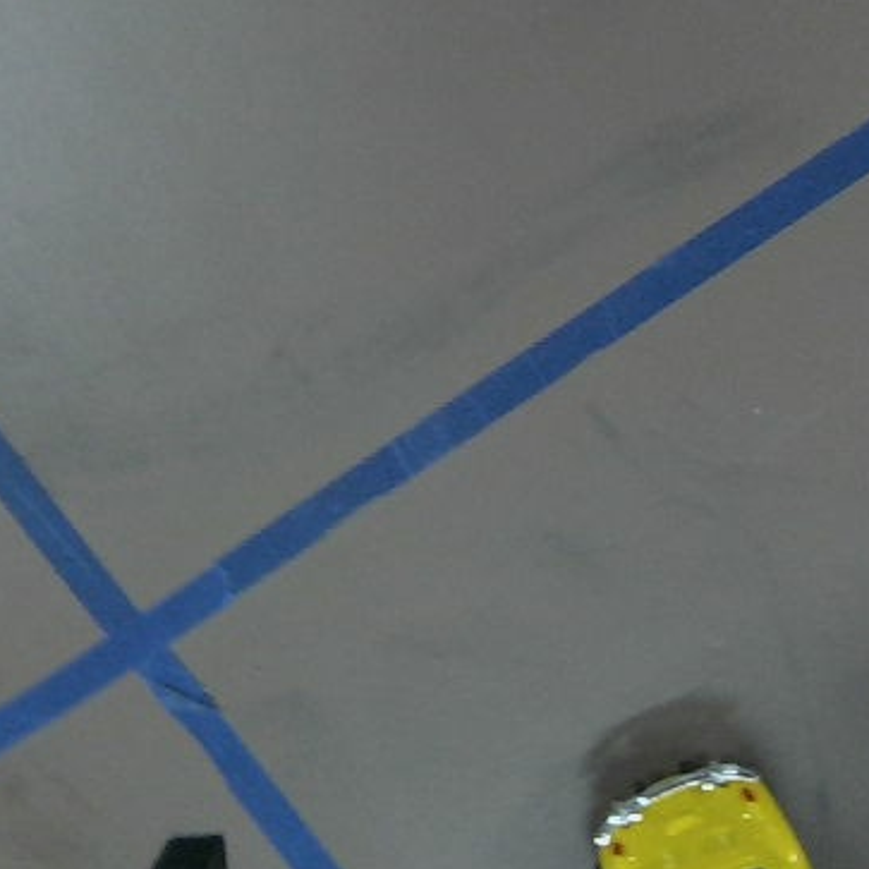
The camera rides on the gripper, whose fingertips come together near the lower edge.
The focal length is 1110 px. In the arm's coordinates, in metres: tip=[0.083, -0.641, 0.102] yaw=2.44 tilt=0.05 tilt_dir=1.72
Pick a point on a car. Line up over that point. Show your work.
Car: pixel (702, 865)
Where the gripper would land: (510, 629)
Gap right in the picture ≈ 0.041 m
Gap up in the picture ≈ -0.049 m
Picture right, in the arm's axes = (cos(yaw), sin(yaw)) = (cos(2.44), sin(2.44)) = (-0.764, 0.645)
Picture up, in the arm's axes = (-sin(yaw), cos(yaw)) = (-0.645, -0.764)
Move = gap right × picture right + gap up × picture up = 0.041 × (-0.764, 0.645) + (-0.049) × (-0.645, -0.764) = (0.000, 0.064) m
Target = tip + move = (0.083, -0.641) + (0.000, 0.064) = (0.083, -0.577) m
Distance to move = √(0.000² + 0.064²) = 0.064 m
Lined up already (within 0.02 m)? 0.064 ≥ 0.02, so no
